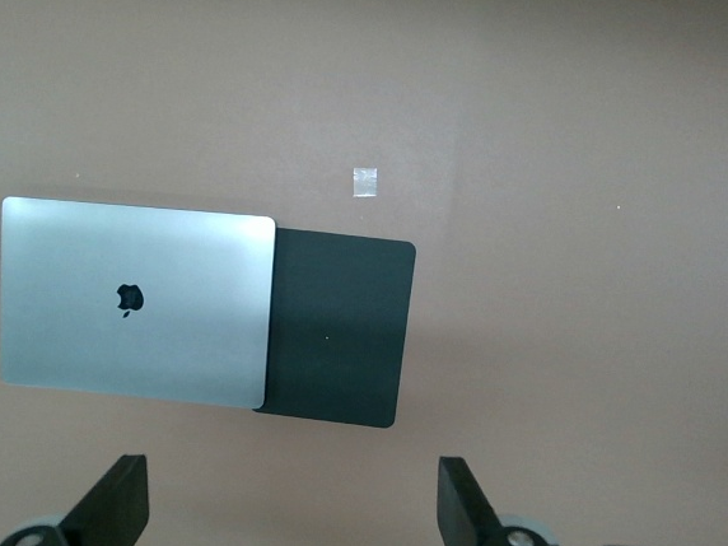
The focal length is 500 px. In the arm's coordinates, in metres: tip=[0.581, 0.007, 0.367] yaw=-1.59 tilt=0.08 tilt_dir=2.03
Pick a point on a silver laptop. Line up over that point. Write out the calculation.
Silver laptop: at (130, 301)
Going straight down, the gripper lands at: (339, 296)
Gap right in the image ≈ -0.227 m
Gap up in the image ≈ 0.000 m
Image right, in the arm's axes = (cos(yaw), sin(yaw)) = (cos(-1.59), sin(-1.59)) = (-0.019, -1.000)
Image up, in the arm's axes = (-sin(yaw), cos(yaw)) = (1.000, -0.019)
Move = gap right · image right + gap up · image up = -0.227 · (-0.019, -1.000) + 0.000 · (1.000, -0.019) = (0.004, 0.227) m
Target = tip + move = (0.581, 0.007) + (0.004, 0.227) = (0.585, 0.234) m
Distance to move = √(0.004² + 0.227²) = 0.227 m
Lined up to begin with (within 0.02 m)? 0.227 ≥ 0.02, so no
